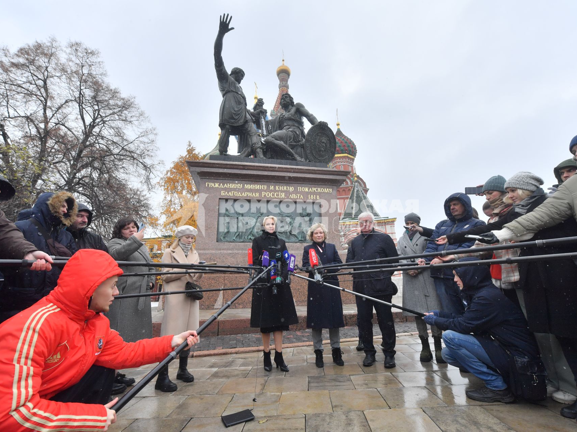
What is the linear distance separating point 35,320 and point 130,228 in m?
2.98

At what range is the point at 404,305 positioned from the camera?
5.22m

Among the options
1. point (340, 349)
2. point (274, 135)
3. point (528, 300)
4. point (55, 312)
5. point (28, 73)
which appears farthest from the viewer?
point (28, 73)

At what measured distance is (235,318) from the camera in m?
6.45

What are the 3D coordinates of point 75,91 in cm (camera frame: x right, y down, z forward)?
(-1085, -633, 1641)

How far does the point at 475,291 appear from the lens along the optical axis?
3383 mm

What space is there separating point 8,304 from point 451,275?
477 cm

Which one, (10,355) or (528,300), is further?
(528,300)

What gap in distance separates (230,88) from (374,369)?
30.3 feet

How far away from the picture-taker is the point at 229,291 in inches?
315

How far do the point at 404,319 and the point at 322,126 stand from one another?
6690 millimetres

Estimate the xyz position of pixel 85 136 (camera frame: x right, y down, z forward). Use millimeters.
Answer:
(-10289, -4060, 16363)

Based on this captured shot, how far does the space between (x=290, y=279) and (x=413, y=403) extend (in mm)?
2018

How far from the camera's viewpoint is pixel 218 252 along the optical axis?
878 cm

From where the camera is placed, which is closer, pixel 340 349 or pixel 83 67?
pixel 340 349

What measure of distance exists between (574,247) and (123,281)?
4655mm

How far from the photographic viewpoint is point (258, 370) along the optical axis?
4.12 meters

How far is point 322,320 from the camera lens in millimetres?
4386

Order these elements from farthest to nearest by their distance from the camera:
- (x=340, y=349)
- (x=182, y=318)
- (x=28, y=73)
(x=28, y=73)
(x=340, y=349)
(x=182, y=318)

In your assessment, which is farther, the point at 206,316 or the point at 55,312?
the point at 206,316

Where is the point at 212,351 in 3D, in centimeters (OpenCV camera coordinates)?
(-120, 215, 508)

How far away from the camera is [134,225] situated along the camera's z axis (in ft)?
14.3

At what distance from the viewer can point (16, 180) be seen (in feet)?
37.5
